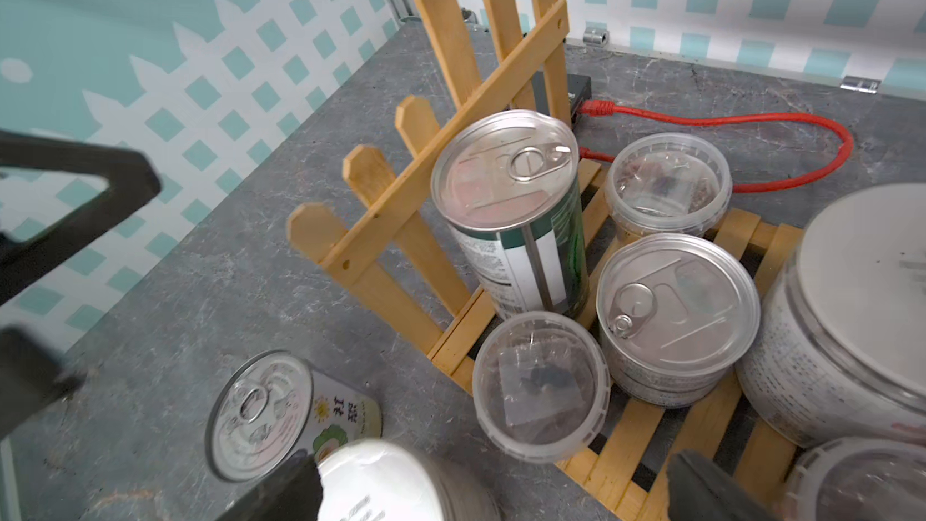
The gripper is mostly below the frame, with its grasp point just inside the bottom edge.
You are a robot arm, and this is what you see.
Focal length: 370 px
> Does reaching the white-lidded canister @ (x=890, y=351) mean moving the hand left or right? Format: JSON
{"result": "right"}
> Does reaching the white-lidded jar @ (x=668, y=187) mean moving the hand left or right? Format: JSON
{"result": "right"}
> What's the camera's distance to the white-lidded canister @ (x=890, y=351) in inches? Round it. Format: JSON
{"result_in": 5}
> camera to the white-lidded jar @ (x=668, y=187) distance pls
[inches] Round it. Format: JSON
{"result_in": 9}
